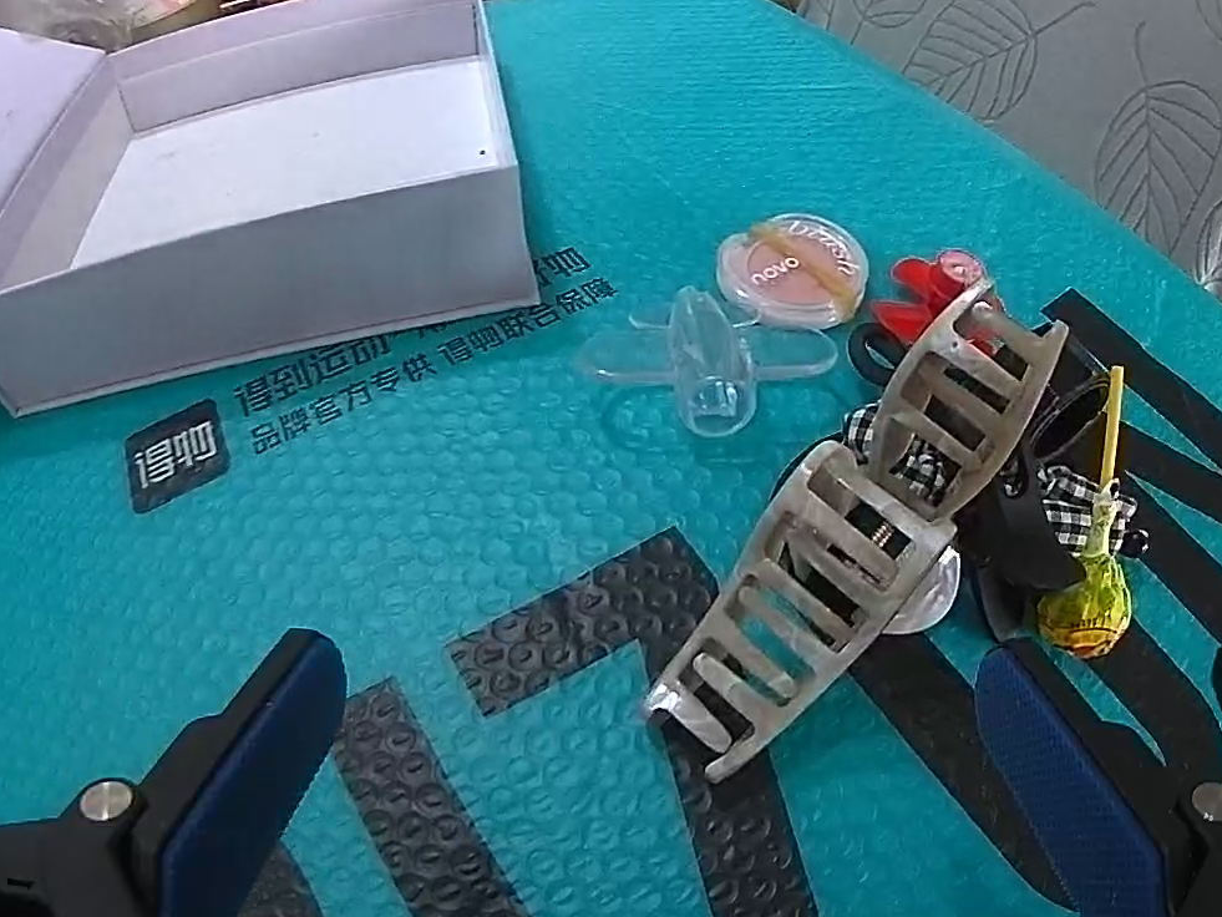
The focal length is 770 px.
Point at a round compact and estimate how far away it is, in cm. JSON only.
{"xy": [790, 268], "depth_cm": 26.5}
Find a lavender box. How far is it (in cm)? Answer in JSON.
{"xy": [257, 268], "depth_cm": 22.1}
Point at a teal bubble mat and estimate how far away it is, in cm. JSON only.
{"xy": [432, 517], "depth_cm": 21.0}
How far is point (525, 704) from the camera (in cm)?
17.6
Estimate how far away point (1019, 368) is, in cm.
15.1
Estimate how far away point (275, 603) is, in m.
0.189
